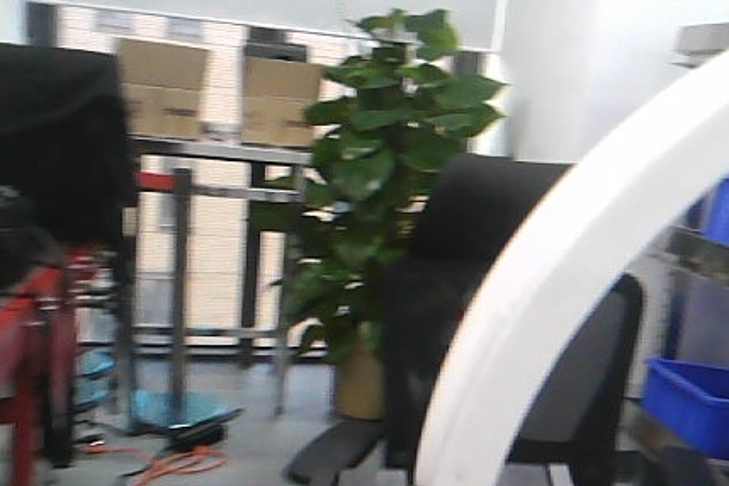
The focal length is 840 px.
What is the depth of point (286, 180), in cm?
287.5
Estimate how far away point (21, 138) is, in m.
1.720
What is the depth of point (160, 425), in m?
2.629
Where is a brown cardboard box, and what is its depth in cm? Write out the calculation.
Position in the image: (160, 73)
Edges: (154, 134), (163, 43)
Apparent size = sqrt((163 - 154)^2 + (134 - 43)^2) = 91 px
Real size ≈ 28.3 cm
Depth = focal length * real size / apparent size = 840 * 28.3 / 91 = 261.2 cm
